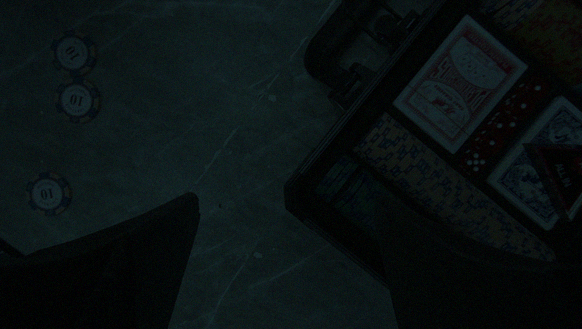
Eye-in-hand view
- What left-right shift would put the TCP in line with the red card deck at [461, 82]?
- 13.7 cm right
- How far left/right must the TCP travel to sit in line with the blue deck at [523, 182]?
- 19.1 cm right
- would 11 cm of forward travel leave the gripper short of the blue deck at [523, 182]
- no
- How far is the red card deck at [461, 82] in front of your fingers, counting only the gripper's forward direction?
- 11.9 cm
